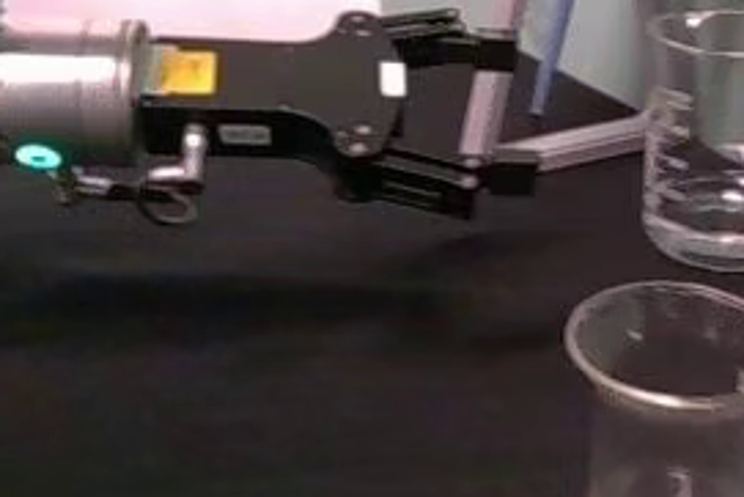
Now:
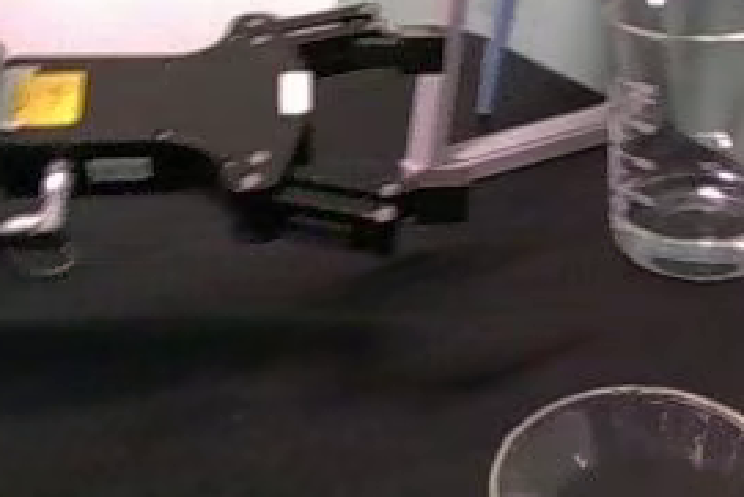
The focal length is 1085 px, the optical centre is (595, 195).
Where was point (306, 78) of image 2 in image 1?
[400, 67]
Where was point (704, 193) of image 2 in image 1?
[726, 196]
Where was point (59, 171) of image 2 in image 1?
[195, 133]
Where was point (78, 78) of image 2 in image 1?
[211, 56]
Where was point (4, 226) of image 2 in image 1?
[151, 174]
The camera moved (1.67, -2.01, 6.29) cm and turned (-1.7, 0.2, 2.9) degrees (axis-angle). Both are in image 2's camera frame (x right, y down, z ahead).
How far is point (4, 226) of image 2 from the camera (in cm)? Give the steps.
Same point in image 1: (151, 174)
Lens distortion: small
Without the rotation = (151, 174) rotated by (1.7, -0.2, -2.9) degrees = (145, 164)
Disparity in x = 145 − 4 = 141 px
Pixels from centre = 145 − 595 = -450 px
Depth = (focal length × move right − pixels from centre × move ahead) / disparity = (1085 × 1.67 − (-450) × 6.29) / 141 = (1811.95 − (-2830.5)) / 141 = 4642.45 / 141 = 32.9 cm
